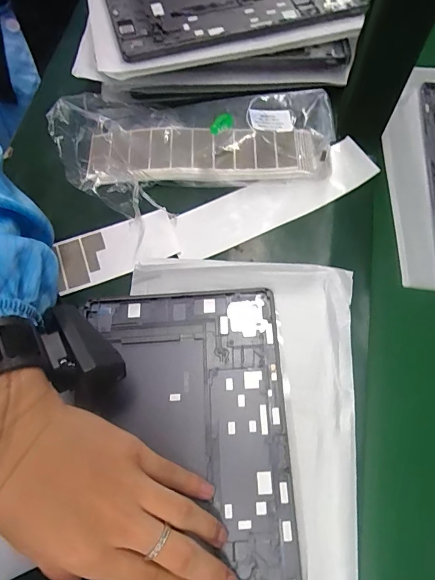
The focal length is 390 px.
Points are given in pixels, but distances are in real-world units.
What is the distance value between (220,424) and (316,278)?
0.495 feet

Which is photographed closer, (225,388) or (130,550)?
(130,550)

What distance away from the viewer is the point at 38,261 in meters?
0.28

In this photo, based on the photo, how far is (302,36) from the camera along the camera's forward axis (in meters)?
0.40

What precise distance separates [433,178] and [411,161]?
0.03 metres

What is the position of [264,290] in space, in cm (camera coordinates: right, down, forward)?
(4.2, 0.1, 34.1)

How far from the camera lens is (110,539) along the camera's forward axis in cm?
22.8

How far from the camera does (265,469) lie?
0.951 ft

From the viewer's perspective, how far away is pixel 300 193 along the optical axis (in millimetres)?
391

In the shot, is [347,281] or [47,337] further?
[347,281]

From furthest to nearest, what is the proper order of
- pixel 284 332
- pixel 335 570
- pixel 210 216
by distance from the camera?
1. pixel 210 216
2. pixel 284 332
3. pixel 335 570

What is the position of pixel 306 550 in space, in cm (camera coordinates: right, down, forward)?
(6.3, 18.5, 26.7)

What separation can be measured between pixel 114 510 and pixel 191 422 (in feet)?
0.30

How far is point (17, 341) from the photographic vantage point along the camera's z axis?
0.24 metres

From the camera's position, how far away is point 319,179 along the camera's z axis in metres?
0.39

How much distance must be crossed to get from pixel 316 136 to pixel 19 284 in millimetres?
273

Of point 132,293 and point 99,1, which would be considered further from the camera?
point 99,1

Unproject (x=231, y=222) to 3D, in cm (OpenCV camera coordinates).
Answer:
(1.5, -6.7, 39.3)

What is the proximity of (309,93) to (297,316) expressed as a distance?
0.22 meters

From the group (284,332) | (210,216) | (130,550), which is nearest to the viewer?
(130,550)

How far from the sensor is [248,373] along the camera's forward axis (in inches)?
12.52

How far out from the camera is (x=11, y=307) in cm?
25.5

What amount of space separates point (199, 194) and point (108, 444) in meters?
0.25
